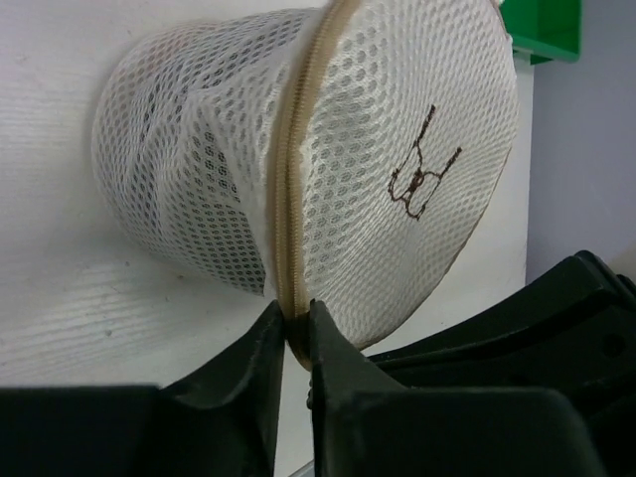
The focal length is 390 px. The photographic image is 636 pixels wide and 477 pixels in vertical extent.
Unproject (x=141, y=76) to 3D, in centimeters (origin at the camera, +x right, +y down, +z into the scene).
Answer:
(-9.0, -8.1, 18.8)

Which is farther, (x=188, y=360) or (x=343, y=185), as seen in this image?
(x=188, y=360)

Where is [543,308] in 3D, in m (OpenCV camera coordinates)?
(0.085, 0.026, 0.150)

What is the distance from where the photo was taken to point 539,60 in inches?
22.86

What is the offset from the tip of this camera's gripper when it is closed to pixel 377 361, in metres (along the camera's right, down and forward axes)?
(0.031, 0.027, 0.018)

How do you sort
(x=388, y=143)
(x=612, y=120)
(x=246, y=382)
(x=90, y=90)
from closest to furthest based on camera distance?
(x=246, y=382) < (x=388, y=143) < (x=90, y=90) < (x=612, y=120)

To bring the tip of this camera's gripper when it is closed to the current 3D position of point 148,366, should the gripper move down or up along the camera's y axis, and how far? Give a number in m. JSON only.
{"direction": "down", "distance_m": 0.051}

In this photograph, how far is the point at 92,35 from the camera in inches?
7.82

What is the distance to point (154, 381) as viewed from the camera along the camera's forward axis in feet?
0.778

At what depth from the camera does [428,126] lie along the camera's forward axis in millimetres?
153

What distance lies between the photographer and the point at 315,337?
10.5 cm

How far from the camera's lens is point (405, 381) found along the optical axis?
155 millimetres

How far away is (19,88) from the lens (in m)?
0.180

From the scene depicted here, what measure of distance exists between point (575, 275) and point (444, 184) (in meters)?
0.064

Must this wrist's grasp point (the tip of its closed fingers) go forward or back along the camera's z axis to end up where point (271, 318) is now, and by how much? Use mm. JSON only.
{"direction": "back", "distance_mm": 28}

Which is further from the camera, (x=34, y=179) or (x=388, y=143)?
(x=34, y=179)

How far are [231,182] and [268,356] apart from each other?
6.4cm

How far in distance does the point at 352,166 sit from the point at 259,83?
39 mm

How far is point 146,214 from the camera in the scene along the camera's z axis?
0.597 feet

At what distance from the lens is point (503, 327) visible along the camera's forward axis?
0.508ft

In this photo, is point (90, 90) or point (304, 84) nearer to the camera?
point (304, 84)

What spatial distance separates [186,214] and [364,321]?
0.289ft

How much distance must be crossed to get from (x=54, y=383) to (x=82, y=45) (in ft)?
0.576

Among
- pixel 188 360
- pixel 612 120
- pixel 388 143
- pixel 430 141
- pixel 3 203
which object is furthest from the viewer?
pixel 612 120

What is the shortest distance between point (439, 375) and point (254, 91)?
0.404 feet

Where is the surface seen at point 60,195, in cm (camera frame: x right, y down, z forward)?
(-13.4, -2.4, 19.5)

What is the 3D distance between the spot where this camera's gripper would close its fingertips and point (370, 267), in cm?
3.3
